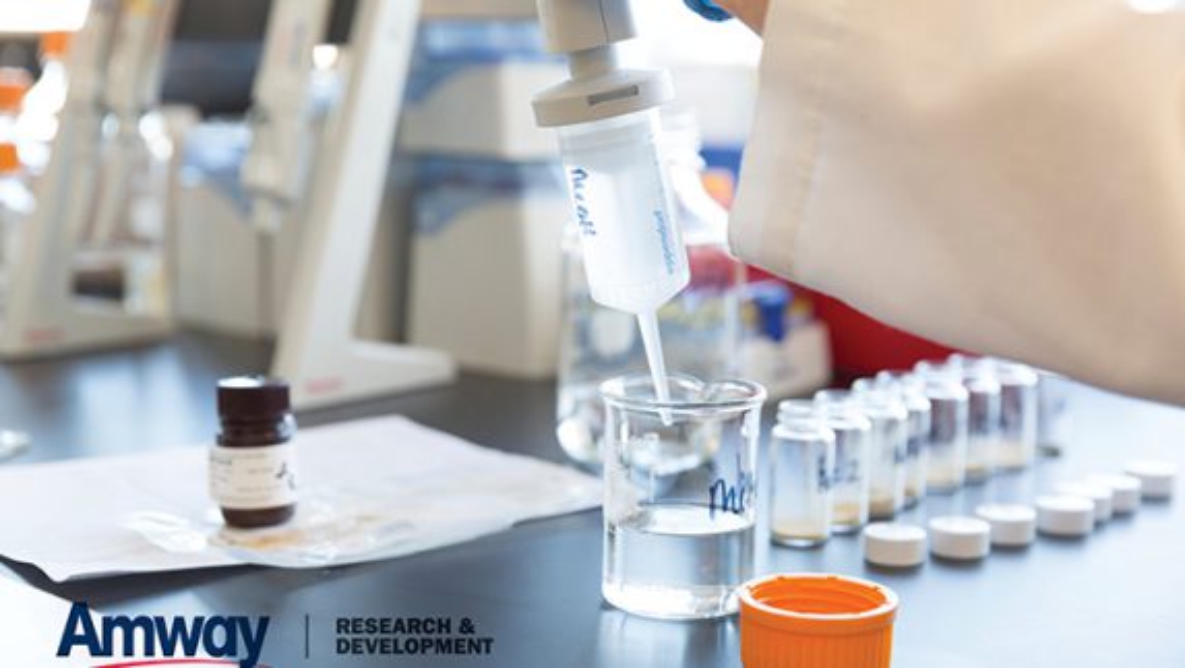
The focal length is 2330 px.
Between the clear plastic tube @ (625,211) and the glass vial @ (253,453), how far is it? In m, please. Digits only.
0.29
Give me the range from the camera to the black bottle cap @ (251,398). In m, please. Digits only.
1.23
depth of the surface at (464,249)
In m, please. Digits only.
1.74
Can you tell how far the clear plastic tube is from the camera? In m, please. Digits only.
1.05
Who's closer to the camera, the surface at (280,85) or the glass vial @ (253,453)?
glass vial @ (253,453)
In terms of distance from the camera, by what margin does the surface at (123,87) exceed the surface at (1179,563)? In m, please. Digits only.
0.59
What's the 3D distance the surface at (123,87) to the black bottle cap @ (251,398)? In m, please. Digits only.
0.64
